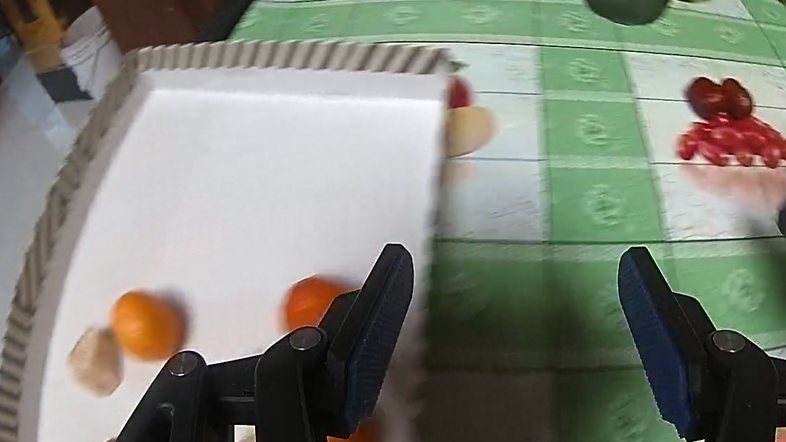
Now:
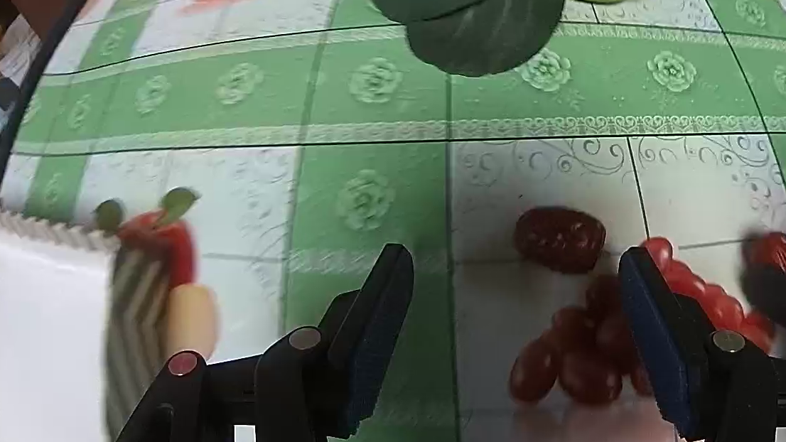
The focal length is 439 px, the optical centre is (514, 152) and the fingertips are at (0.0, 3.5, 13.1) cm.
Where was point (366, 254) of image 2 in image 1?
[589, 92]
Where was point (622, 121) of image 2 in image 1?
[708, 52]
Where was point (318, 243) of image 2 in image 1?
[561, 86]
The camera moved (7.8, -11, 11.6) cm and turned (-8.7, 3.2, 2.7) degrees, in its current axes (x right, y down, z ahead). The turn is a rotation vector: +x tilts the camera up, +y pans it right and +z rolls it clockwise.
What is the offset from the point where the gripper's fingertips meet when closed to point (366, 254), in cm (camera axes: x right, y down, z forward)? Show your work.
Match in image 1: (589, 92)
Lens distortion: small
Without the rotation = (589, 92) rotated by (8.7, -3.2, -2.7) degrees = (561, 20)
Shift in y = 20 − 254 = -234 px
Pixels from centre = 20 − 152 = -132 px
Depth = (focal length × move down − pixels from centre × move ahead) / shift = (439 × (-11) − (-132) × 11.6) / (-234) = (-4829 − (-1531.2)) / (-234) = -3297.8 / (-234) = 14.1 cm
Right of the camera ≈ -5.1 cm
Down from the camera ≈ 3.5 cm
From the fingertips = (right, down, depth) − fingertips = (-5.1, 3.5, 14.1) − (0.0, 3.5, 13.1) = (-5.1, 0.0, 1.0) cm
Between the fingers? no
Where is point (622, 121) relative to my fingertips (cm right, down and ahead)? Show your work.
Match in image 1: (708, 52)
Lens distortion: too large to triangulate
Depth by eye ≈ 16.8 cm
Right of the camera = (x − centre x) × depth / focal length = (622 − 514) × 16.8 / 439 = 4.1 cm
Down from the camera = (y − centre y) × depth / focal length = (121 − 152) × 16.8 / 439 = -1.2 cm
From the fingertips = (right, down, depth) − fingertips = (4.1, -1.2, 16.8) − (0.0, 3.5, 13.1) = (4.1, -4.7, 3.7) cm
Between the fingers? no
